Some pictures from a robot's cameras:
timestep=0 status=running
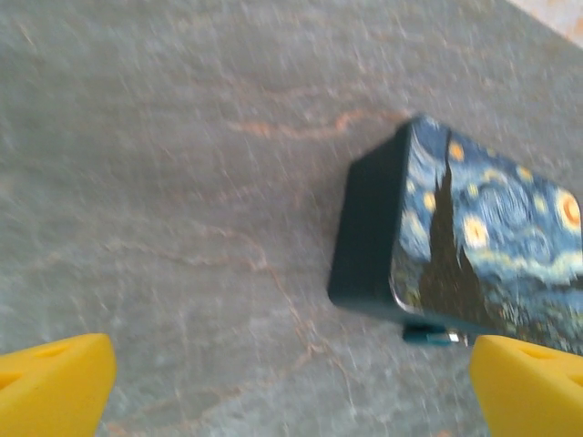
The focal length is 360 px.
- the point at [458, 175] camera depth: 233 millimeters
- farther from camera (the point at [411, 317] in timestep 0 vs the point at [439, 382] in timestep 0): the point at [439, 382] in timestep 0
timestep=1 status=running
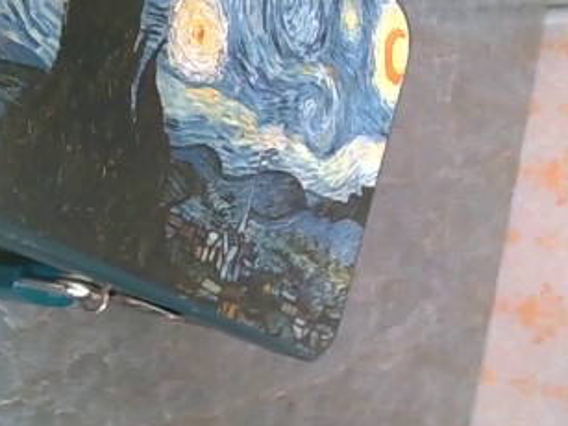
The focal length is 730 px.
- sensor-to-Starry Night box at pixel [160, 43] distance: 156 millimeters
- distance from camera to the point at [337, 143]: 232 millimeters
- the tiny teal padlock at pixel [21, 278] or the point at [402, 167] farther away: the point at [402, 167]
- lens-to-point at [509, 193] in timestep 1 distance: 703 millimeters
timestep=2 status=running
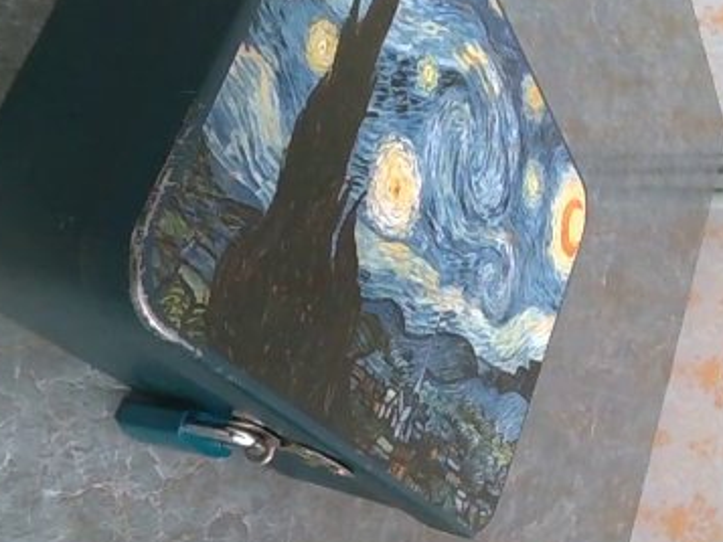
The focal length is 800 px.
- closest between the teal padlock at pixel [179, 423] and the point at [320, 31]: the point at [320, 31]
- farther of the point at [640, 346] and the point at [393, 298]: the point at [640, 346]
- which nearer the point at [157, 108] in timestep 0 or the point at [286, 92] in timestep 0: the point at [157, 108] in timestep 0
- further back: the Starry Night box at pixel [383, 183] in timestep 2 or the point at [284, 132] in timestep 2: the Starry Night box at pixel [383, 183] in timestep 2
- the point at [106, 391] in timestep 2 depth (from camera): 214 millimeters
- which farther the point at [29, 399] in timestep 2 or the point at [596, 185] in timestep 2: the point at [596, 185] in timestep 2
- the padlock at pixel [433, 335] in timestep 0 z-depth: 253 millimeters
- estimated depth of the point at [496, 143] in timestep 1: 648 millimeters
